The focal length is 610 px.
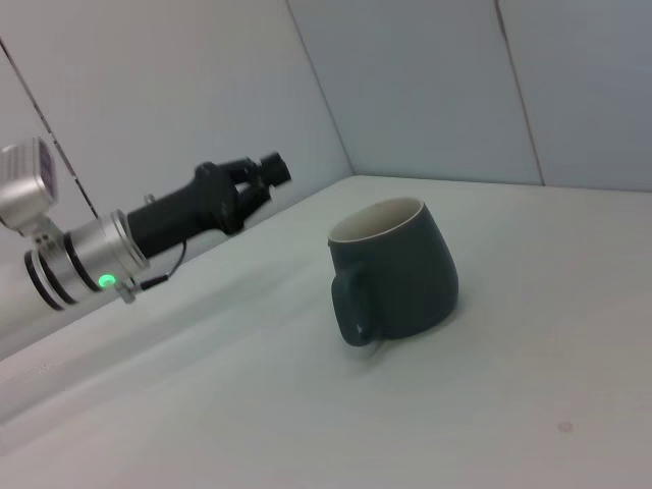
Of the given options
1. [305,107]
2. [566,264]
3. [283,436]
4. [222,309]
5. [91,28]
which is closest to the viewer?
[283,436]

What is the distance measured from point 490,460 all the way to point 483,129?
0.43 meters

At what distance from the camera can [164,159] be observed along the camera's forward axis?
2.793 feet

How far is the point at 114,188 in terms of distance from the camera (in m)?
0.83

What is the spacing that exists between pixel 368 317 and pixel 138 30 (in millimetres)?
559

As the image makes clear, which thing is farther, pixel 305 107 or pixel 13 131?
pixel 305 107

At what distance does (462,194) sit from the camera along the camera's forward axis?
2.389 ft

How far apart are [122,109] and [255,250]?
252 millimetres

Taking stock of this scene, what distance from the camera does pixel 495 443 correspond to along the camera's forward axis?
0.34m

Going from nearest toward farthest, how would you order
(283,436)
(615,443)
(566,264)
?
(615,443) < (283,436) < (566,264)

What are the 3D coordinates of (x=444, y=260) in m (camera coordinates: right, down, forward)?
(0.086, 0.011, 0.477)

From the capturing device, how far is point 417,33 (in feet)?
2.28

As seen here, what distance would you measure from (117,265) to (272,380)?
0.17 meters

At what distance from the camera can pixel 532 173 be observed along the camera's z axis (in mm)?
656

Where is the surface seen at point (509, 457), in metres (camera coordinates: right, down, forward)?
(0.094, 0.112, 0.329)

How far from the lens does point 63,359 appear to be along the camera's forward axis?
2.295 feet

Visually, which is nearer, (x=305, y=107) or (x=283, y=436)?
(x=283, y=436)

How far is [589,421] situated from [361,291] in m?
0.18

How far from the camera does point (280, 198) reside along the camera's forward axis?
0.94 m

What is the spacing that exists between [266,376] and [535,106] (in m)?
0.37

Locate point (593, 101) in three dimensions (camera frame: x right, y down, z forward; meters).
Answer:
(0.230, -0.128, 0.551)

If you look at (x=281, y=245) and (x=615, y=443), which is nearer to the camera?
(x=615, y=443)

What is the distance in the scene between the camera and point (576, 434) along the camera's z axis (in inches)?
12.88
